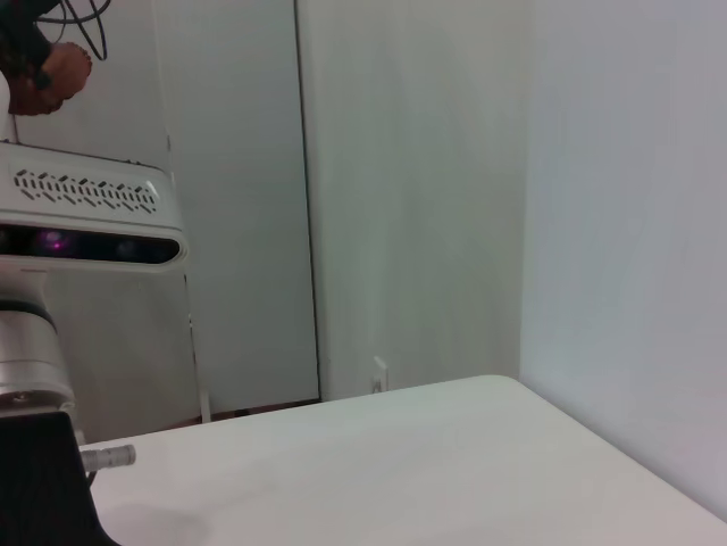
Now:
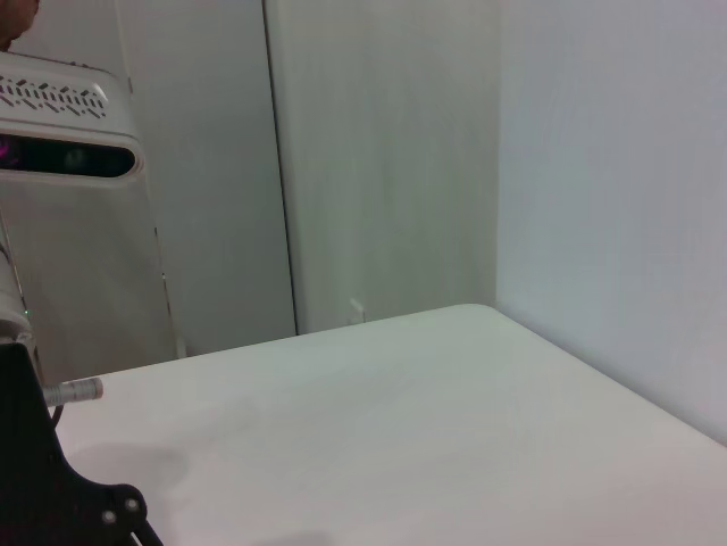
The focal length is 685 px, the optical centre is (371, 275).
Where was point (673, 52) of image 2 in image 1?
[691, 148]
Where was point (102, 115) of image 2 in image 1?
[153, 210]
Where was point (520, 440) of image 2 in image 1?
[539, 522]
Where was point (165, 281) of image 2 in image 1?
[192, 331]
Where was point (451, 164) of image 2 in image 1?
[476, 231]
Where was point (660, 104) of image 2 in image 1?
[679, 195]
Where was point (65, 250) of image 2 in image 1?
[97, 299]
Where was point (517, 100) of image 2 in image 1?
[541, 181]
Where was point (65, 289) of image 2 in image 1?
[95, 336]
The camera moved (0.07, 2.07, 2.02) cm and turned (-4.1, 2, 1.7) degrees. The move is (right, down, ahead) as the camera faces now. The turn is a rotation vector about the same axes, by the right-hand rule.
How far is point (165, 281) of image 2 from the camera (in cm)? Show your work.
In image 1: (192, 331)
Lens distortion: small
Without the rotation = (192, 331) rotated by (4.1, -2, -1.7) degrees = (168, 288)
Parallax in y = 288 - 281 = 7 px, too small to triangulate
Estimated depth ≈ 211.2 cm
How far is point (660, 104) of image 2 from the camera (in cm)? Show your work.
In image 1: (679, 195)
Lens distortion: small
Without the rotation = (679, 195) rotated by (4.1, -2, -1.7) degrees = (651, 138)
Parallax in y = 138 - 104 = 34 px
Pixels from centre = 138 - 275 = -137 px
Depth = (focal length * move down - pixels from centre * move ahead) / parallax = (685 * 2.07 - (-137) * 2.02) / 34 = (1417.95 - (-276.74)) / 34 = 1694.69 / 34 = 49.8 cm
